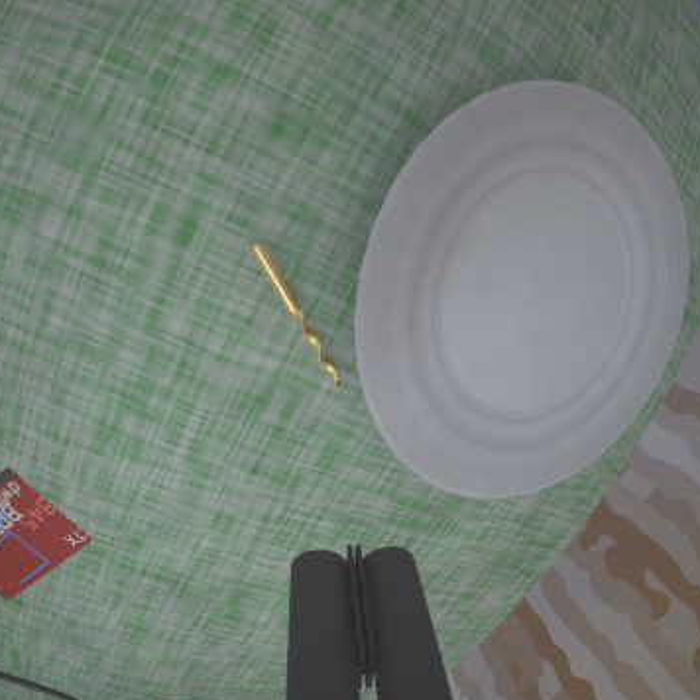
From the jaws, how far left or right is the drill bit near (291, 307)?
1.6cm to the left.
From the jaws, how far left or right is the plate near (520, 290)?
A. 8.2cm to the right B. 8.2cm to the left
A. 8.2cm to the right
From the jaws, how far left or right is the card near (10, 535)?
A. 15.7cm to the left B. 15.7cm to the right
A. 15.7cm to the left
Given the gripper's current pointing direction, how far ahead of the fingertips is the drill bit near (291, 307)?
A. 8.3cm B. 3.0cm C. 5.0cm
A. 8.3cm
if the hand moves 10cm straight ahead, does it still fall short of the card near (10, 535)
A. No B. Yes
A. No
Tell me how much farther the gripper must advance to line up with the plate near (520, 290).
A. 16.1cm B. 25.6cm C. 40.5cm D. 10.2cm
D. 10.2cm
